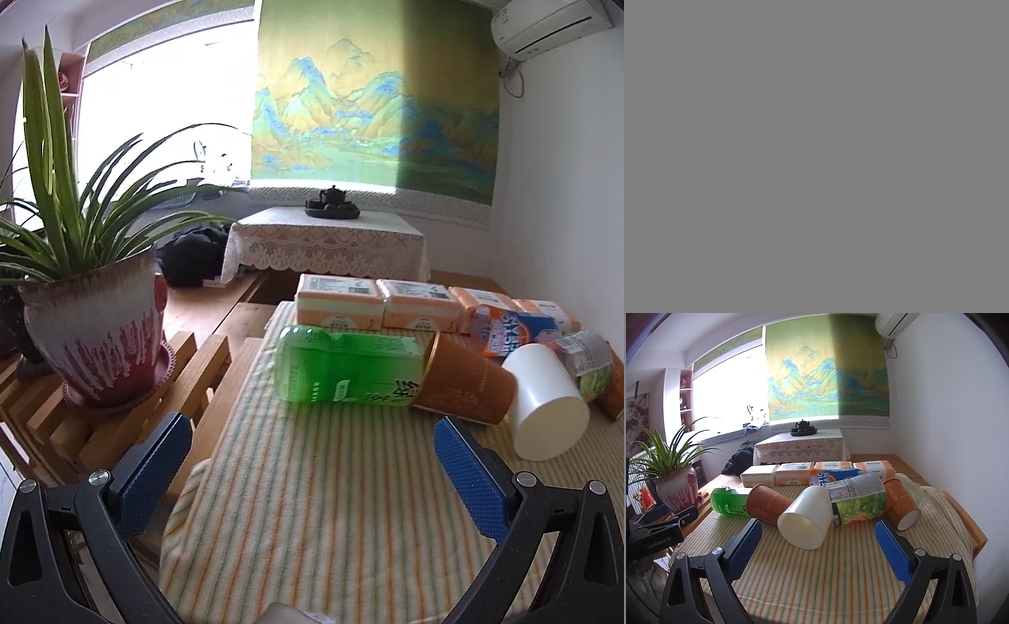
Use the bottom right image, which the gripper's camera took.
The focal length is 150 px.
### What's the range from the camera to the white cup at (808,519)? Use a full sentence.
From where the picture was taken, the white cup at (808,519) is about 18.7 centimeters away.

### Camera distance of the striped cloth at (829,575)? Use a full sentence.
In camera coordinates, the striped cloth at (829,575) has a depth of 17.1 centimeters.

### Tell me the distance from the viewpoint to the green bottle at (727,502). Use a full sentence.
The estimated depth of the green bottle at (727,502) from the camera is 27.5 centimeters.

### Between the surface at (866,413) and the brown cup at (767,503), what's closest to the camera? Use a full sentence.
Looking at the surface at (866,413) and the brown cup at (767,503), what sits nearer the lens is the brown cup at (767,503).

### Depth reading at the surface at (872,470)? Use a full sentence.
The surface at (872,470) sits 37.1 centimeters from the camera.

### Looking from the camera, how much further away is the surface at (715,374) than the surface at (809,517)? Use a full sentence.
The front-to-back separation from the surface at (809,517) back to the surface at (715,374) is 144.6 centimeters.

### I need to know which is nearer the camera, the surface at (752,395) or the surface at (835,380). Use a full sentence.
Of the surface at (752,395) and the surface at (835,380), the lower depth value goes to the surface at (835,380).

